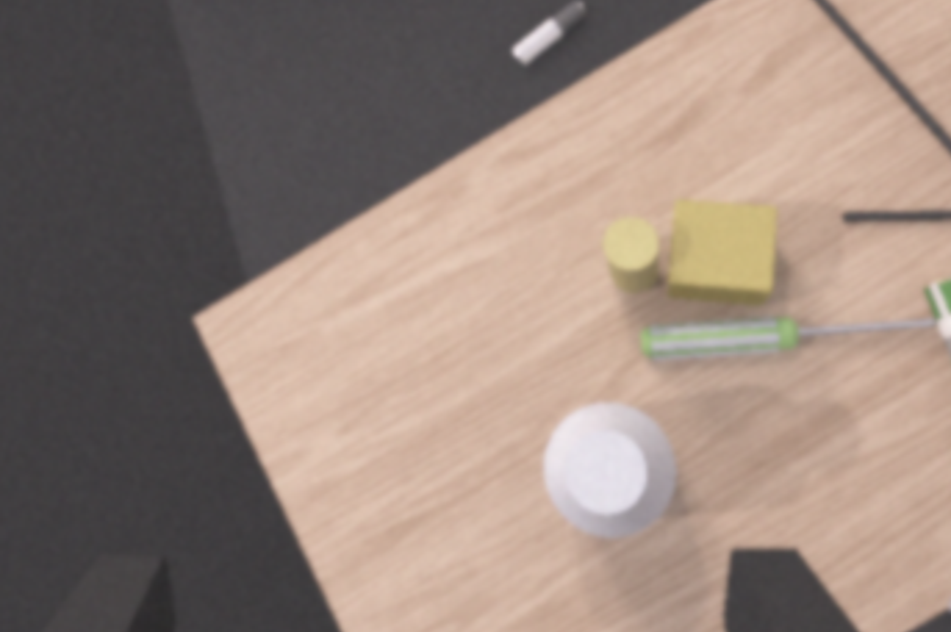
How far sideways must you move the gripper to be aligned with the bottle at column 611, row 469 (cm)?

6 cm to the right

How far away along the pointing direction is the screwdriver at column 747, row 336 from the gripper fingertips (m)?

0.33 m

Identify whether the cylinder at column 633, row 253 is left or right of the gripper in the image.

Right

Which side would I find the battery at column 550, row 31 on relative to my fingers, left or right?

Right

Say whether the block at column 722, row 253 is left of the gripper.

No

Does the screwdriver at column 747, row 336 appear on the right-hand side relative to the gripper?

Yes

